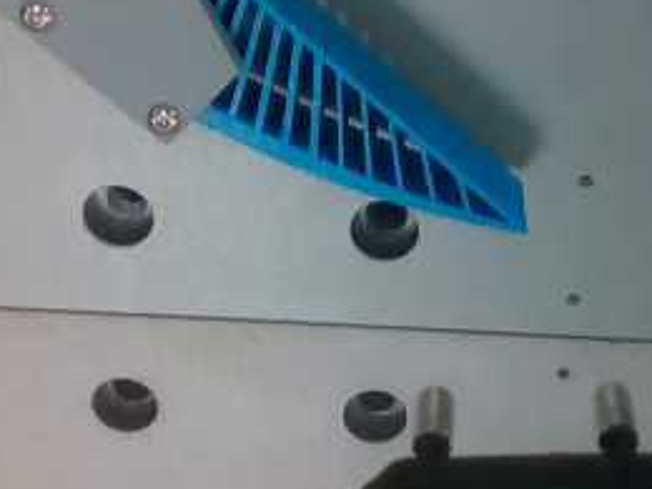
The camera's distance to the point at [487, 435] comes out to 17.2 inches.
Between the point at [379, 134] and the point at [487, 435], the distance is 4.1 inches.
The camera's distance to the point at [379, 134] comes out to 15.1 inches.
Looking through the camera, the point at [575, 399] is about 16.9 inches away.
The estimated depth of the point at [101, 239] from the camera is 16.3 inches.
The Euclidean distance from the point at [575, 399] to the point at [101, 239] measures 5.5 inches.
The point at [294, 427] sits 17.3 inches from the camera.
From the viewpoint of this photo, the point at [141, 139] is 15.7 inches away.
